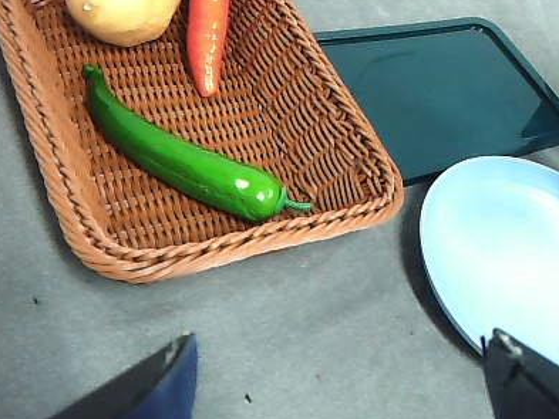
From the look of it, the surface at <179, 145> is 39.7 centimetres from the camera.
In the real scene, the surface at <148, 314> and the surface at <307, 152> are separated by 14.9 centimetres, point to point.
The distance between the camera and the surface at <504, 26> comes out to 65.3 centimetres.
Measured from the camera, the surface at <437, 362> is 39.4 centimetres away.
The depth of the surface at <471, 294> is 43.1 centimetres.
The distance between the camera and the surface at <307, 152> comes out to 43.5 centimetres.
